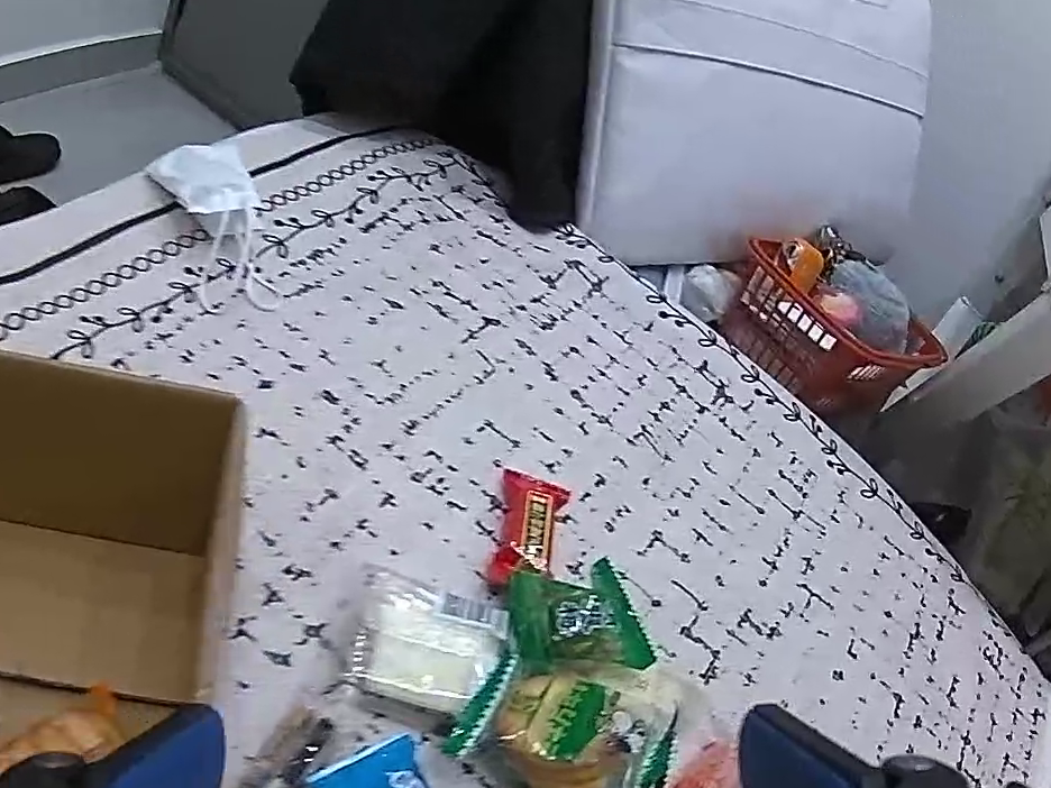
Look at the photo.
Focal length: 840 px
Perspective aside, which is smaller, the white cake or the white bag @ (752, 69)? The white cake
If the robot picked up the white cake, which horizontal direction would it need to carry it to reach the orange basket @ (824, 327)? Right
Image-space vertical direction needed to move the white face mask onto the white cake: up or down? Down
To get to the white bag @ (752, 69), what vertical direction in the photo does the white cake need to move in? Up
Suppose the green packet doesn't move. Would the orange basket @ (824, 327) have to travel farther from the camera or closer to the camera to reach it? Closer
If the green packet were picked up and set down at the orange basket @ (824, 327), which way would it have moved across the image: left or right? Right
